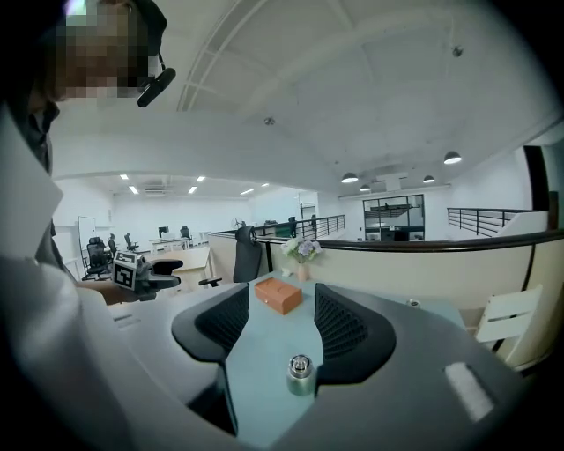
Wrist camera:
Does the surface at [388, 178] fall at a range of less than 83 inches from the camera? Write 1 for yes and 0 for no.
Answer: 0
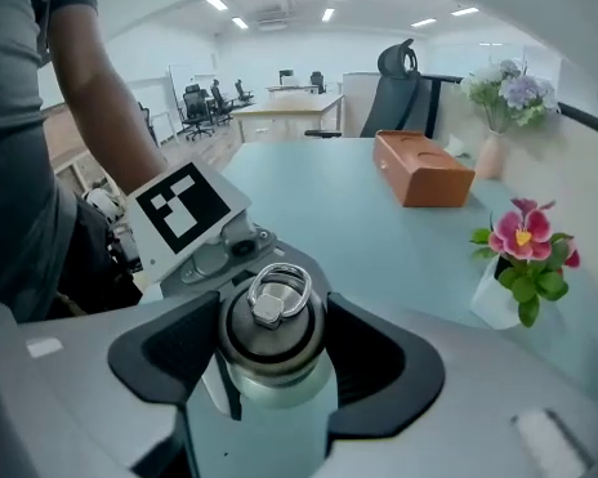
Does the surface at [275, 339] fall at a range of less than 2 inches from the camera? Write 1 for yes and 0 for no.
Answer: 0
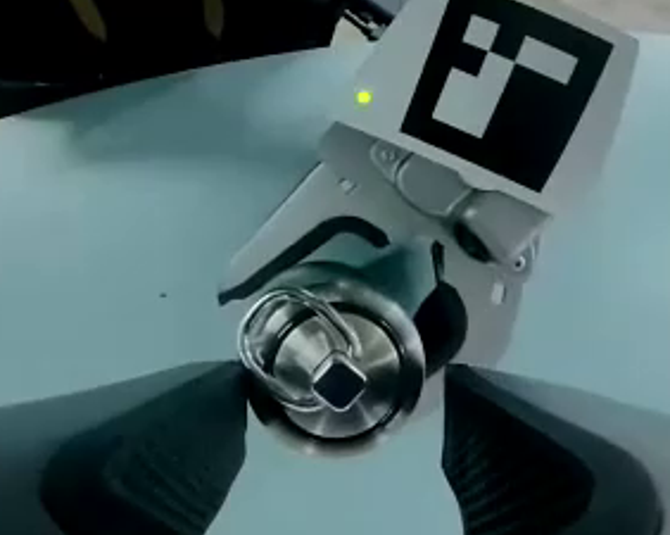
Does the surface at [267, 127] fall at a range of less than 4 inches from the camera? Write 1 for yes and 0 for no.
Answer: 0
